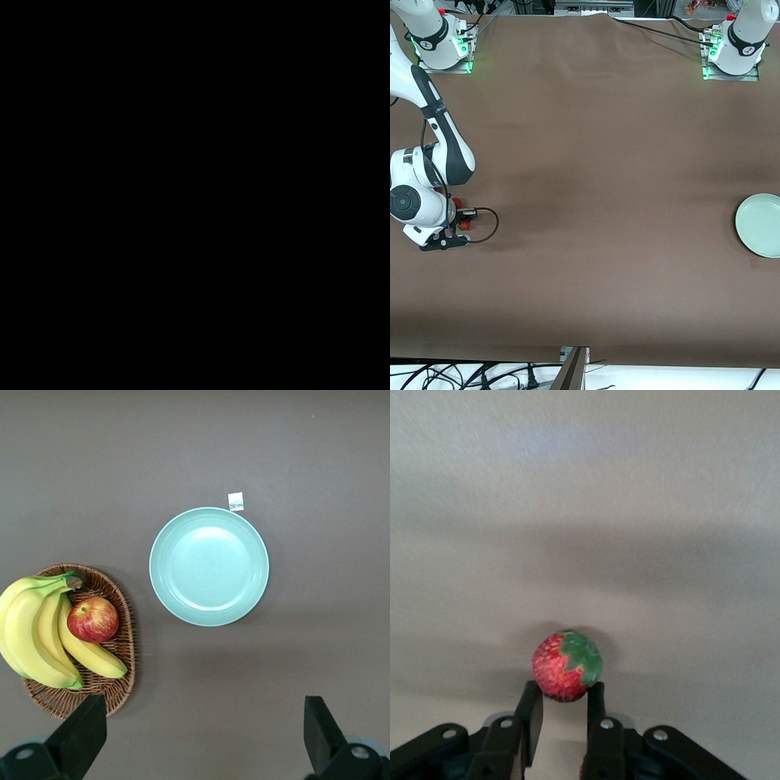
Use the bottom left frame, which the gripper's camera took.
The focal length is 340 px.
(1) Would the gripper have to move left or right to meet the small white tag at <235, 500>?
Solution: Right.
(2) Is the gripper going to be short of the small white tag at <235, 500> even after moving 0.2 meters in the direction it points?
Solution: Yes.
